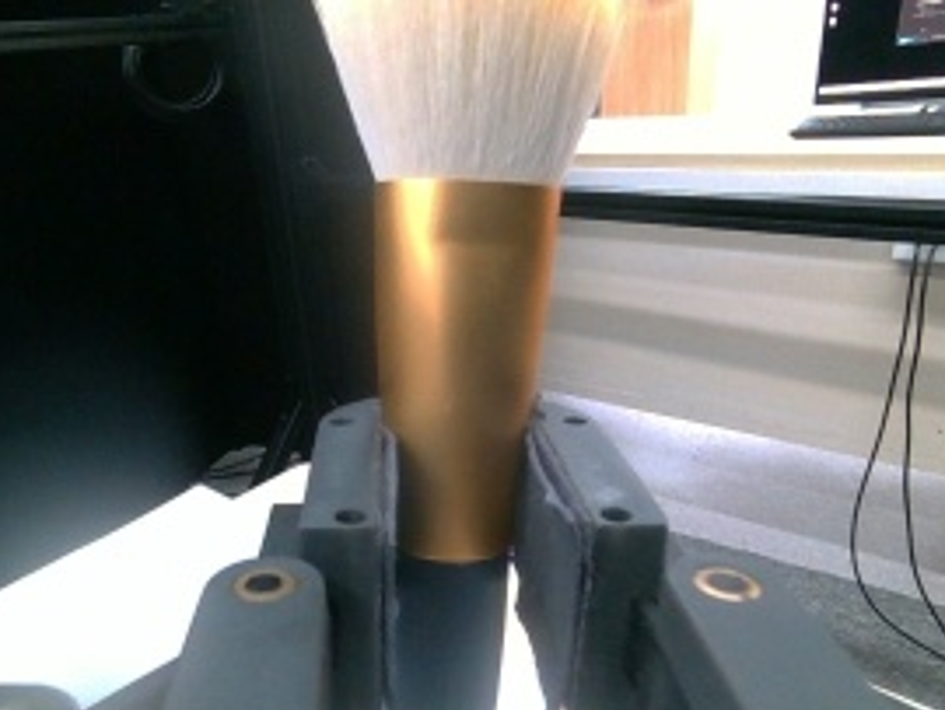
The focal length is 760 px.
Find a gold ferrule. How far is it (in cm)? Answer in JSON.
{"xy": [467, 232], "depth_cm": 7.5}
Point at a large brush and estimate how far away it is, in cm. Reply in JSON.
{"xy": [474, 148], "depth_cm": 7.5}
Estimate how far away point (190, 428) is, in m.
1.517
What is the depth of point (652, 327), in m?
1.375
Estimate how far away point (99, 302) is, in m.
1.310
